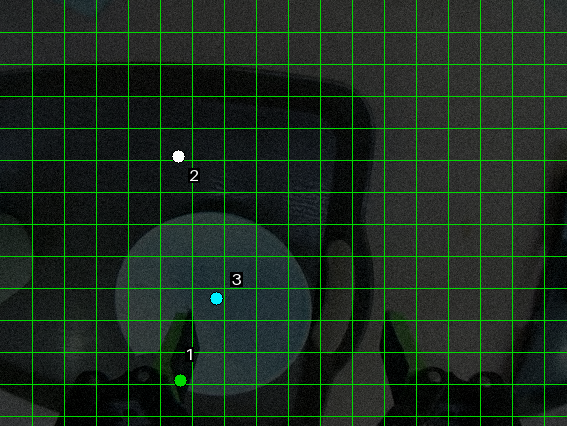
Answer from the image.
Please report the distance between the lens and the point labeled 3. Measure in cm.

approximately 19.5 cm

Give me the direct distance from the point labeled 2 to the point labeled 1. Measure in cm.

approximately 15.5 cm

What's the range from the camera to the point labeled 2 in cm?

approximately 22.2 cm

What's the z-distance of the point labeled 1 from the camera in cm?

approximately 10.8 cm

